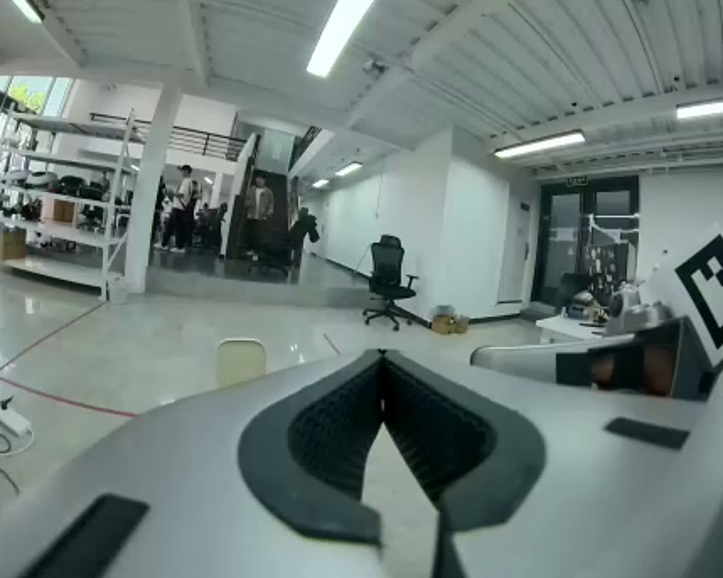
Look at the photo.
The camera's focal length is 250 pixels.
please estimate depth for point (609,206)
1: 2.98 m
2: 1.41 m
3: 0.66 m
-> 1
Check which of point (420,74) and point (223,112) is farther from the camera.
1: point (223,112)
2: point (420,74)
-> 1
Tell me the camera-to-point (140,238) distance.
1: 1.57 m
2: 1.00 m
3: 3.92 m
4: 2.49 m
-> 4
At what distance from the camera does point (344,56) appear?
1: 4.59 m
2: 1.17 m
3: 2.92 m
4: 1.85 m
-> 4
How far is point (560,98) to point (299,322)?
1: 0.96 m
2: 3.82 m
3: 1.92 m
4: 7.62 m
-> 2
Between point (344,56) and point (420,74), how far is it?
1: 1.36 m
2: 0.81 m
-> 2
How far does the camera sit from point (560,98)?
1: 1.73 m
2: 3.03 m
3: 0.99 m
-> 1
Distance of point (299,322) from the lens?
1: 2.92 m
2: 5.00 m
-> 1
